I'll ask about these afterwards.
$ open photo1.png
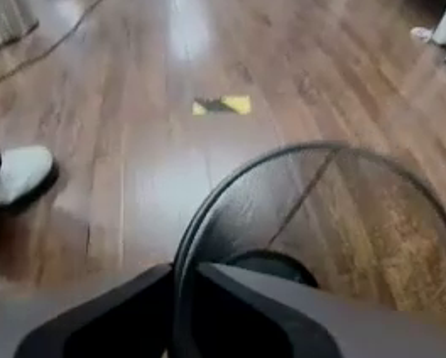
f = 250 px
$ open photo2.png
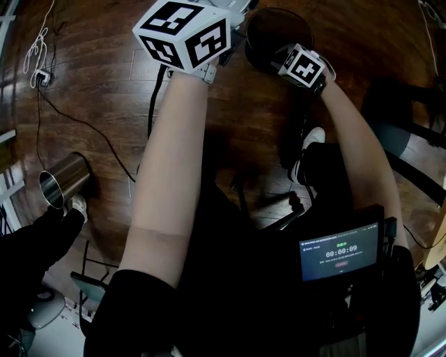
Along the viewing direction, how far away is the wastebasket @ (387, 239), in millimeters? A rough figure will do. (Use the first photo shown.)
Approximately 403 mm
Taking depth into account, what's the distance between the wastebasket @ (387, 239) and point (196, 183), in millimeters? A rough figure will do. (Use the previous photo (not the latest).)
Approximately 338 mm
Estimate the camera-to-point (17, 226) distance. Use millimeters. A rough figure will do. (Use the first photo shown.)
Approximately 358 mm
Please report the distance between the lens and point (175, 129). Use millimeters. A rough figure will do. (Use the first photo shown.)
Approximately 491 mm
